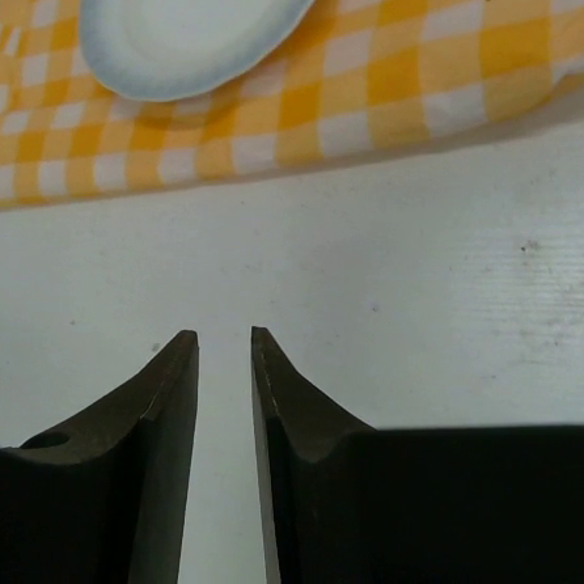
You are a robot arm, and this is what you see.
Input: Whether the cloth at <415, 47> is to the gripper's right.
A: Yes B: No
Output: A
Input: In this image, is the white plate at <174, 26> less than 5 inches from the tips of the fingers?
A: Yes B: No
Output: B
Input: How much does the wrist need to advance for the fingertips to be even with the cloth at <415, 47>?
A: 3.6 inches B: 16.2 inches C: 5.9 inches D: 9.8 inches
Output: C
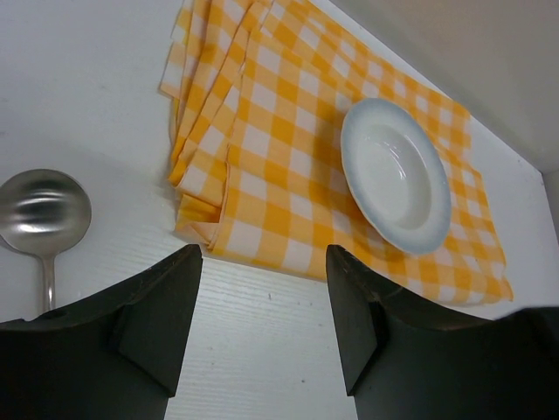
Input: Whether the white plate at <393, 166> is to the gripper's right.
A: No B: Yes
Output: B
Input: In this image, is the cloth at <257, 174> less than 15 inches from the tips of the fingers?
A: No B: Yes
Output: B
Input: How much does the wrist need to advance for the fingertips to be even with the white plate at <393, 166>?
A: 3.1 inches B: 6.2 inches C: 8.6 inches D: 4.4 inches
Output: C
